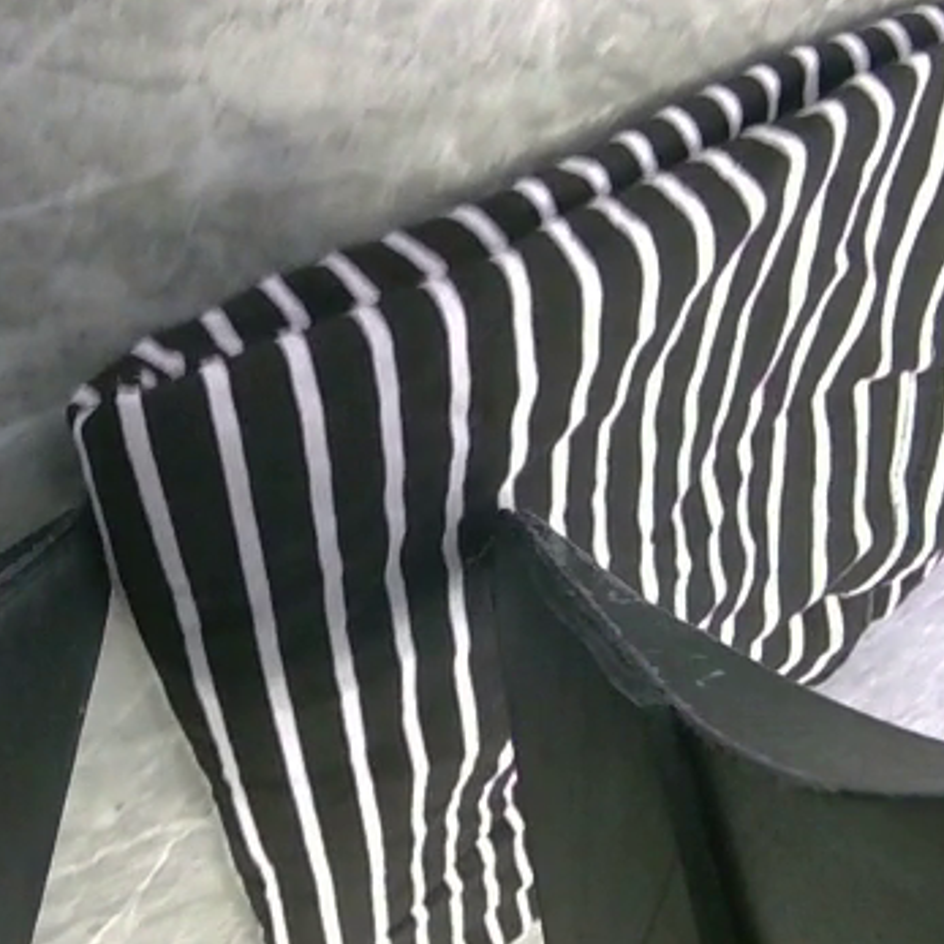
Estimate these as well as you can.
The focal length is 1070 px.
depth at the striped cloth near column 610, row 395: 168 mm
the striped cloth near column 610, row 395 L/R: right
